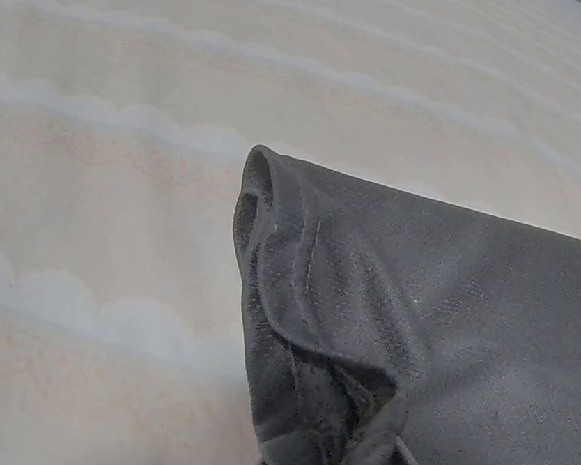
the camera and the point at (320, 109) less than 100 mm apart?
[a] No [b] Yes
[a] No
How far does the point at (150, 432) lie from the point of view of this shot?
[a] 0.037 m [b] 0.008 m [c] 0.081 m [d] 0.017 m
[c] 0.081 m
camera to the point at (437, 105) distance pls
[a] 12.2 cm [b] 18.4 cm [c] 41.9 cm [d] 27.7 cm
[b] 18.4 cm
